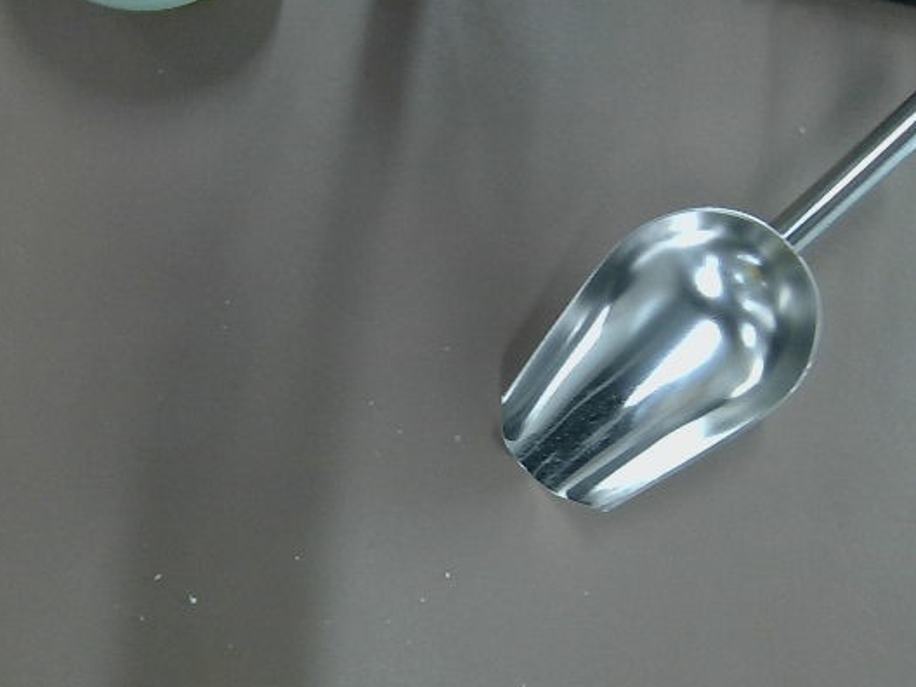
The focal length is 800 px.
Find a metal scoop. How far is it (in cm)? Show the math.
Location: (668, 361)
Opposite edges: (674, 213), (814, 353)
Size in the image = √((814 − 674)² + (353 − 213)²) = 198 px
Physical size ≈ 8.3 cm
Depth = focal length × physical size ÷ size in the image = 800 × 8.3 ÷ 198 = 33.5 cm
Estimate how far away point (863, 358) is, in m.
0.377
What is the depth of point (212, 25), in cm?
38.3
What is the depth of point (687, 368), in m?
0.346
